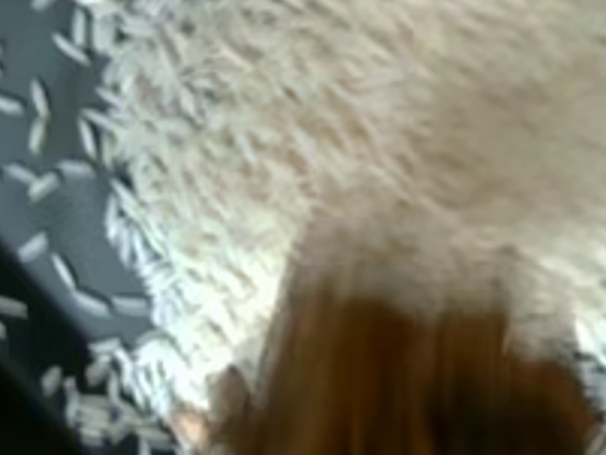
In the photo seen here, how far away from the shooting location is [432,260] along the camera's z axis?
0.547 ft

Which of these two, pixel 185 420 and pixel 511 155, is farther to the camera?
pixel 185 420

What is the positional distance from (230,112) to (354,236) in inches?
1.15

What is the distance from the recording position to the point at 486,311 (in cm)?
16.8

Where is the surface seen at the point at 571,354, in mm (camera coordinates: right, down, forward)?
(48, 23, 170)

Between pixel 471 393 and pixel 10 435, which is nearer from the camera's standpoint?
pixel 471 393

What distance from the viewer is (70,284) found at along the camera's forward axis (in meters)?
0.18

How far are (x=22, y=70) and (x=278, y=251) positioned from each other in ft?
0.17

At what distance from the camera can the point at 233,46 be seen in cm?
15.9

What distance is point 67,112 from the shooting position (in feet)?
0.56

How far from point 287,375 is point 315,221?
0.03 m

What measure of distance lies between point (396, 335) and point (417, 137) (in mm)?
35

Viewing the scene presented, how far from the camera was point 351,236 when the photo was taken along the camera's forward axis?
16.8cm

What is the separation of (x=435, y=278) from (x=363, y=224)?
1.6 centimetres

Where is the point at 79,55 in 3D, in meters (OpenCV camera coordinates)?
(-0.036, -0.028, 0.165)

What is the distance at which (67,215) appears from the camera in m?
0.18

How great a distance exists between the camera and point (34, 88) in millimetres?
169

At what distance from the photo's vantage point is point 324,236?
0.17 metres

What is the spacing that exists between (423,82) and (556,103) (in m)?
0.02

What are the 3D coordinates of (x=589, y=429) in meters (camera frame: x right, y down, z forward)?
(0.053, 0.037, 0.176)
